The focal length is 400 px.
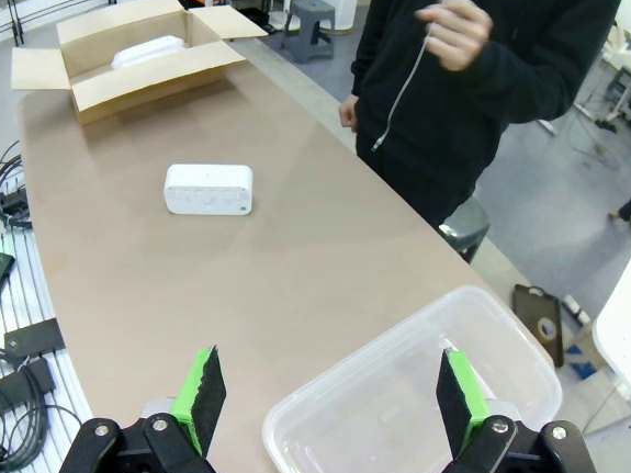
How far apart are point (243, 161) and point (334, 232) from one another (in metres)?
0.220

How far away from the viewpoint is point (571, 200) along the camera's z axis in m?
2.300

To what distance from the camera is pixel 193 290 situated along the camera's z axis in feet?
1.778

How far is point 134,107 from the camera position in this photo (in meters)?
0.784

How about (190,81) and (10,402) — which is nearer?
(10,402)

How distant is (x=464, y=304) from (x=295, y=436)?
0.270m

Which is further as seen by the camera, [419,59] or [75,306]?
[419,59]

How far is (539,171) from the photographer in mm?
2427

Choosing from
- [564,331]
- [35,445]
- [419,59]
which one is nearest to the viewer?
[35,445]

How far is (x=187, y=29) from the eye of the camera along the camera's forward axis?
3.122 feet

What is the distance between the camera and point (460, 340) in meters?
0.530

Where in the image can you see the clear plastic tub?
(435, 356)

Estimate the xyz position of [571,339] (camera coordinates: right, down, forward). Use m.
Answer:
(1.252, 0.497, 1.625)

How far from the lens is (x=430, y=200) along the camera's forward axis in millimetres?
853

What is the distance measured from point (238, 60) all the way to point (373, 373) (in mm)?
622

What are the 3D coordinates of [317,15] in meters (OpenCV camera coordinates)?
(0.021, -1.536, 2.489)

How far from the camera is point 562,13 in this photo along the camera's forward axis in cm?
49.4

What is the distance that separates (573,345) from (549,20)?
1534mm
